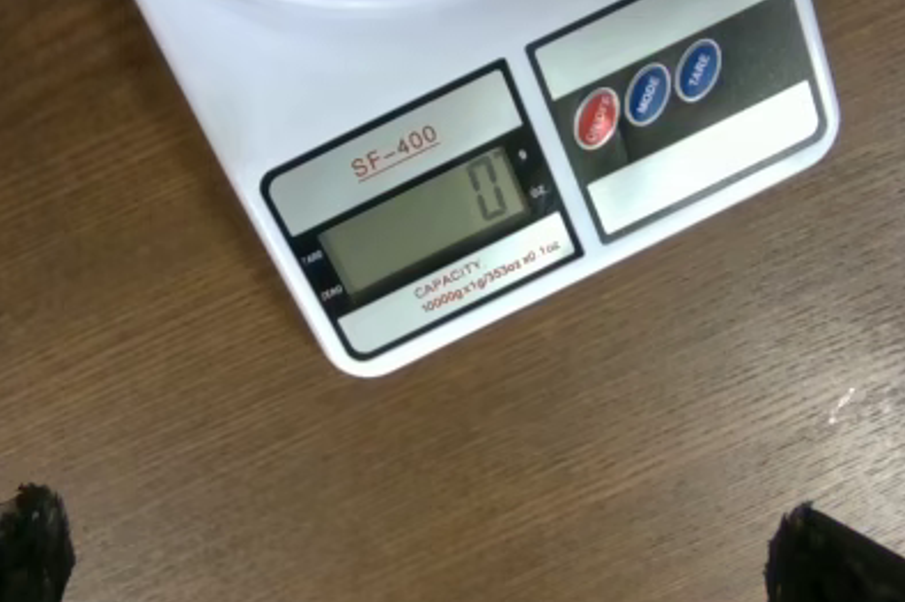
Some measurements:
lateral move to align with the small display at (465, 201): 0.9 cm right
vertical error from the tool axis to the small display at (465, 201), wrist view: 0.6 cm up
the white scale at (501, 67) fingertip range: 12.3 cm
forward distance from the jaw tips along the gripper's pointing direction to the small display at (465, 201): 10.9 cm
